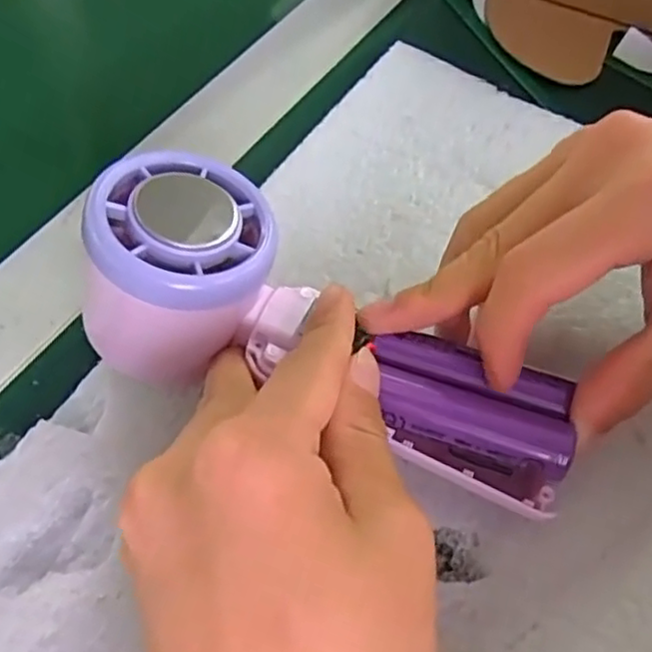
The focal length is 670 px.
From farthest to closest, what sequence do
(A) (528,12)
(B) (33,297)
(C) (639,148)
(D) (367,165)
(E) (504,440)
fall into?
(A) (528,12) > (D) (367,165) > (B) (33,297) > (E) (504,440) > (C) (639,148)

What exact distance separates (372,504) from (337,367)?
0.133ft

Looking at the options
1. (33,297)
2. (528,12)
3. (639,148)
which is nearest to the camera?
(639,148)

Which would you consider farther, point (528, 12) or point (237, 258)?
point (528, 12)

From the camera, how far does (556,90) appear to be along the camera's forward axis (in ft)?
1.08

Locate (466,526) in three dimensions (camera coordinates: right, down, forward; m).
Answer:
(0.046, 0.065, 0.217)

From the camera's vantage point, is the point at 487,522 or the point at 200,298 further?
the point at 487,522

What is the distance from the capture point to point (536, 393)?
0.21 m

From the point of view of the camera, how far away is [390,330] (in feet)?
0.69

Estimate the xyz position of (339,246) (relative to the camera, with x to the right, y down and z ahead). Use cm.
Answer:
(0.6, -3.2, 26.7)

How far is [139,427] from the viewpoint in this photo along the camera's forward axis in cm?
22.3

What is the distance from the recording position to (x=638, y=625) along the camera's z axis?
20.0cm

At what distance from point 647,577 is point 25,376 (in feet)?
0.72

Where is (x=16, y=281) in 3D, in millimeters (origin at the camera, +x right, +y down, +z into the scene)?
(-121, -17, 262)

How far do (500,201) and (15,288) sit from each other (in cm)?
18.3

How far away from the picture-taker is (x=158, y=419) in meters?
0.23

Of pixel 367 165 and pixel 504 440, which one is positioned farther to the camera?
pixel 367 165

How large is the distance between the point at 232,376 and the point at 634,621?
0.14 meters

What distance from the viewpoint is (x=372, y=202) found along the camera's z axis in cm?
27.7

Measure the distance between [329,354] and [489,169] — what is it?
14.4 centimetres

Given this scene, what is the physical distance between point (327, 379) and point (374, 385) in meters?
0.02

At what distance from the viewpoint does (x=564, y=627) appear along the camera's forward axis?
199mm

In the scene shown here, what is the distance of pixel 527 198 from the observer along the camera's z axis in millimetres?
200
